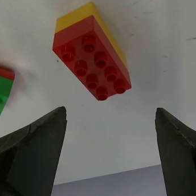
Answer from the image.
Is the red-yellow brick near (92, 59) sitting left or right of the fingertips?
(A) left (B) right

A

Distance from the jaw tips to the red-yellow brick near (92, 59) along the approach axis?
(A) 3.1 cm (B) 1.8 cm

A

